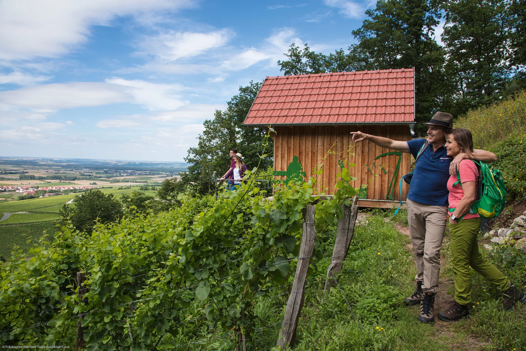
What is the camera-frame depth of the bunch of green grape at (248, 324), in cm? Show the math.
Edge pixels: (251, 305), (246, 339)
True size across the view ≈ 31.8 cm
Apparent size = sqrt((251 - 246)^2 + (339 - 305)^2) = 34 px
Focal length ≈ 300 px
Distance = focal length * true size / apparent size = 300 * 31.8 / 34 = 280.6 cm
